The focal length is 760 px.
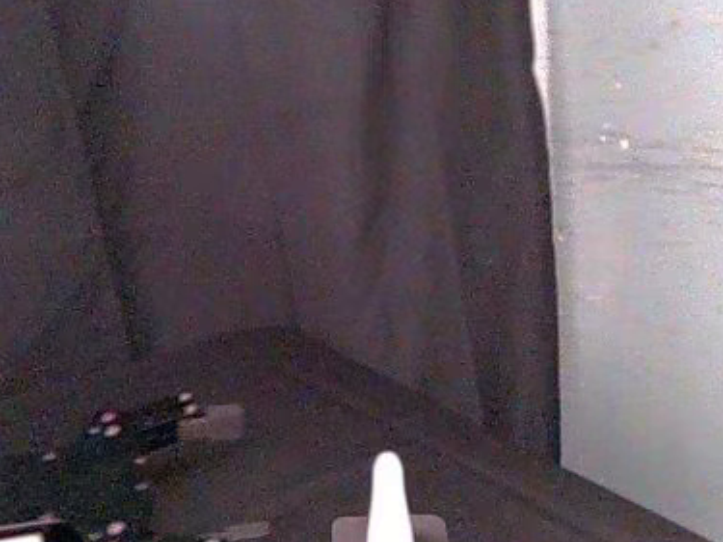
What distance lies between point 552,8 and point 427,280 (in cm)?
33.8

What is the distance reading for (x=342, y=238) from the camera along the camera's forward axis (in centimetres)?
88.9

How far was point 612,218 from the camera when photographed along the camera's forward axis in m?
0.837

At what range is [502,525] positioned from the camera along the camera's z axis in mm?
489

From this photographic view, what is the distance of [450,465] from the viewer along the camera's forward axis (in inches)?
22.18

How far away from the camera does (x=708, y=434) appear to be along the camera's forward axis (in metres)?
0.805

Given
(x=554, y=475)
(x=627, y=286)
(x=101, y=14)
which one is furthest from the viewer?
(x=627, y=286)

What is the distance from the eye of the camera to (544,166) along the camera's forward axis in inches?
33.71

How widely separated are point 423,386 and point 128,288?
0.378 metres

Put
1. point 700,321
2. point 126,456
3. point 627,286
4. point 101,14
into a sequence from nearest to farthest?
point 126,456 → point 101,14 → point 700,321 → point 627,286

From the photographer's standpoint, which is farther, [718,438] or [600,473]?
[600,473]

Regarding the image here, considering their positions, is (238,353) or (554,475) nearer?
(554,475)

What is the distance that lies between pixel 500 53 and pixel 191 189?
1.211ft

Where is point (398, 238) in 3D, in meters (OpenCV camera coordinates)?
(0.043, -0.039, 0.901)

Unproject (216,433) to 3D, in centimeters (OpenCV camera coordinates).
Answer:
(-7.8, 8.7, 41.0)

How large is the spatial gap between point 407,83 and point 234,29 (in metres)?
0.200

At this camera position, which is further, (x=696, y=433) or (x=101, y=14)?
(x=696, y=433)

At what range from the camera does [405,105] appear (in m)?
0.855

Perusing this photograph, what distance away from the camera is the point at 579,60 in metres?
0.822

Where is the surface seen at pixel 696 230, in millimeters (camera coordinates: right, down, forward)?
(331, -40, 758)

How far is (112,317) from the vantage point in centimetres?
81.5

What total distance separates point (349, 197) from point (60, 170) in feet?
1.035

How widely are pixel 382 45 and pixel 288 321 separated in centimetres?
33.7
